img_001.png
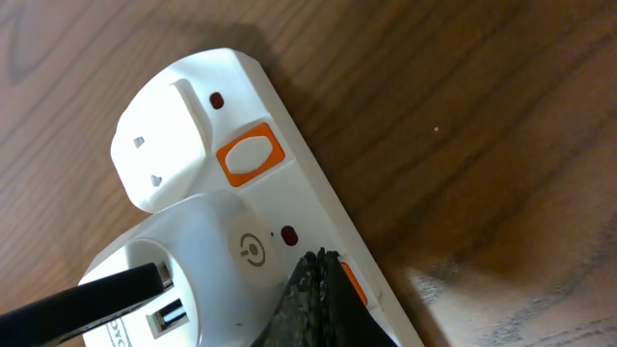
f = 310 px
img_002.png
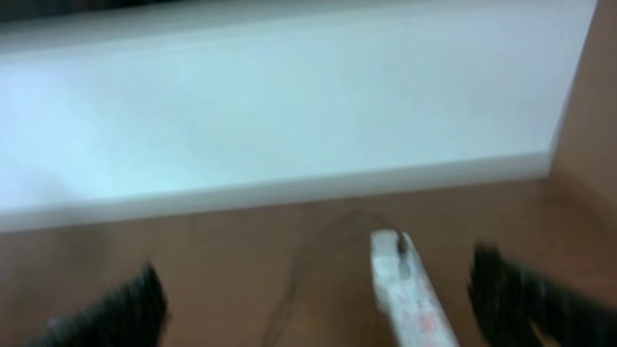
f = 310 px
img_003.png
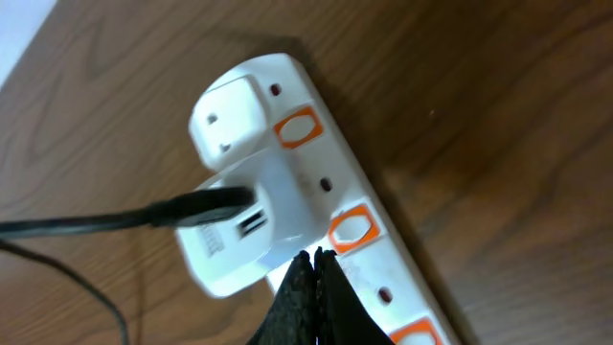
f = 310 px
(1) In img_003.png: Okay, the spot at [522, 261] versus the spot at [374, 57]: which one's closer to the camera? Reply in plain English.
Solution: Depth-wise, of the spot at [522, 261] and the spot at [374, 57], the nearer is the spot at [522, 261].
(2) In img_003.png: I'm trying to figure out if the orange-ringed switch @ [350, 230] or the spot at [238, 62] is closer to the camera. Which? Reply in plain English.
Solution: Looking at the orange-ringed switch @ [350, 230] and the spot at [238, 62], the camera sits closer to the orange-ringed switch @ [350, 230].
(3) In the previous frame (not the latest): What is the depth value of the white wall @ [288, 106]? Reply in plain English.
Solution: Seen from the camera, the white wall @ [288, 106] lies at a depth of 61.8 centimeters.
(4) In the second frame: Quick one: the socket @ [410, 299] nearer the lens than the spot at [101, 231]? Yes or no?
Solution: yes
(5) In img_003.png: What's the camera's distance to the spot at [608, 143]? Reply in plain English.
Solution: The spot at [608, 143] has a depth from the camera of 11.9 centimeters.
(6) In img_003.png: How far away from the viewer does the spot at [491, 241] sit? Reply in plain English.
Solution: The spot at [491, 241] lies at roughly 13.6 centimeters from the camera.
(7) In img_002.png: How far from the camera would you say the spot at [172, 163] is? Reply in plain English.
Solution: The distance between the lens and the spot at [172, 163] is 67.8 centimeters.
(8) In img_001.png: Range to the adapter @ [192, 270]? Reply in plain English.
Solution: The distance between the camera and the adapter @ [192, 270] comes out to 7.7 centimeters.
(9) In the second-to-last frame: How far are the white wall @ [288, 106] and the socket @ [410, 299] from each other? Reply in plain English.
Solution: In the real scene, the white wall @ [288, 106] and the socket @ [410, 299] are separated by 40.0 centimeters, point to point.
